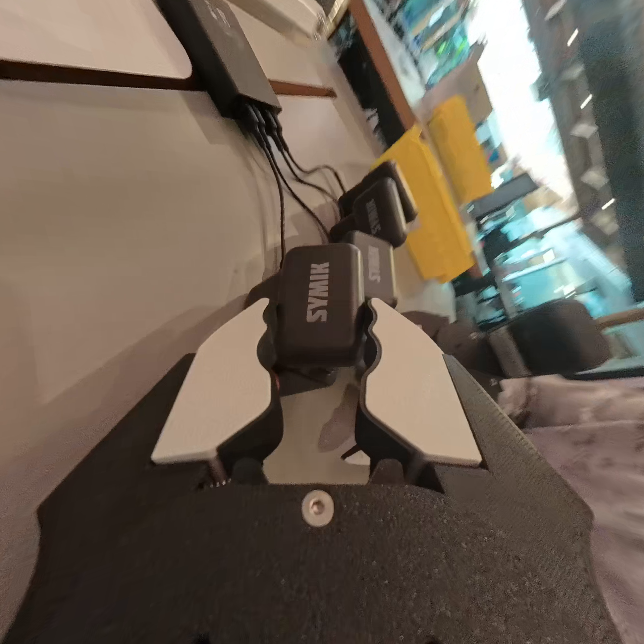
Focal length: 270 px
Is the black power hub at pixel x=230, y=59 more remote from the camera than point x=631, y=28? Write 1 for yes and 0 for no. 0
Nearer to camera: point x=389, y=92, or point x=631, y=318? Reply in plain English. Point x=389, y=92, by the look of it.
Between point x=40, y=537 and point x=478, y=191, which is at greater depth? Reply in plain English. I think point x=478, y=191.
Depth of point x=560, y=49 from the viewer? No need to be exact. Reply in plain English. Around 3.87 meters.
